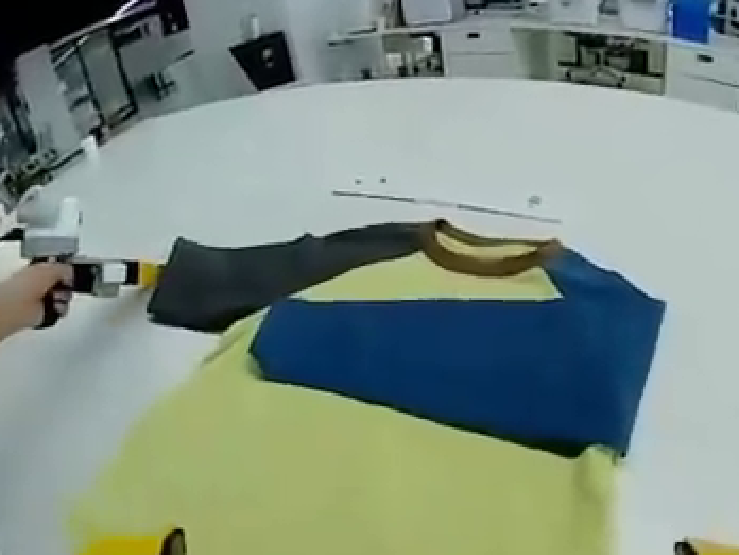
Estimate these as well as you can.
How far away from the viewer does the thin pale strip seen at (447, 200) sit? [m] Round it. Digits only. 0.50
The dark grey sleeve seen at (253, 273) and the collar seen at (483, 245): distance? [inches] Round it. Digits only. 9
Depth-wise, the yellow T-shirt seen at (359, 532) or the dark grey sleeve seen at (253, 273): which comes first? yellow T-shirt
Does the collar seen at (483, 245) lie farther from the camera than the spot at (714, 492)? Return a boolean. True
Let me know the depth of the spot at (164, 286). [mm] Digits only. 466
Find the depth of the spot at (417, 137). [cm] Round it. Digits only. 69
